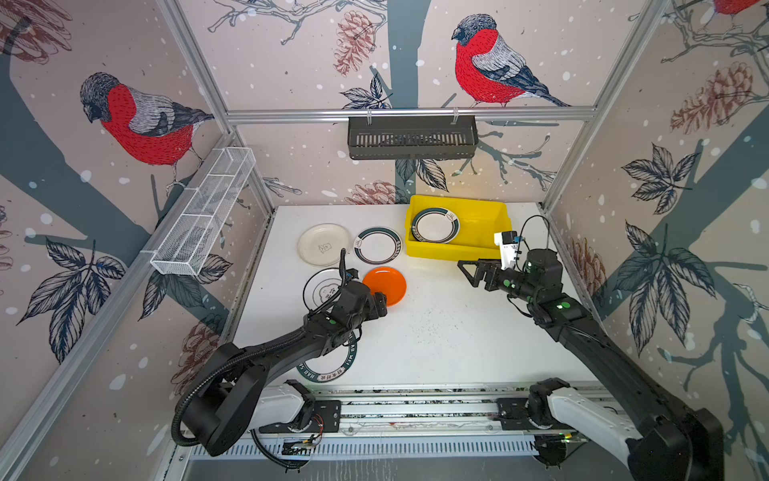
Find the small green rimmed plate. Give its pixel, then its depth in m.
(376, 245), 1.110 m
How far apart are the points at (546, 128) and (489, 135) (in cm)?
19.3
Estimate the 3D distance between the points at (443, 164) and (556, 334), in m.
0.760
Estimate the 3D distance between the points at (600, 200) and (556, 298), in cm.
53.2
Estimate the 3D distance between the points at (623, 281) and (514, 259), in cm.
43.2
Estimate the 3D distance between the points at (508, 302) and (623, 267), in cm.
43.5
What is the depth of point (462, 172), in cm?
118.4
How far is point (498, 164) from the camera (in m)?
1.157
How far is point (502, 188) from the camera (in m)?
1.240
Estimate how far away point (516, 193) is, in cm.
125.1
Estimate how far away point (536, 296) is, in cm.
59.8
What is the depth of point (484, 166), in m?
1.159
